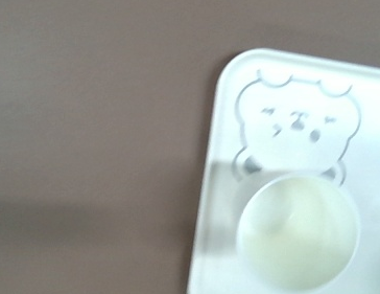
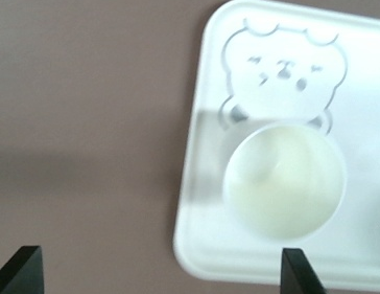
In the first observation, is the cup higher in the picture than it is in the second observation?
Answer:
no
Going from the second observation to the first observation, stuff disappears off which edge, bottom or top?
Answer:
bottom
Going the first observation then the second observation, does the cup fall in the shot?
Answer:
no
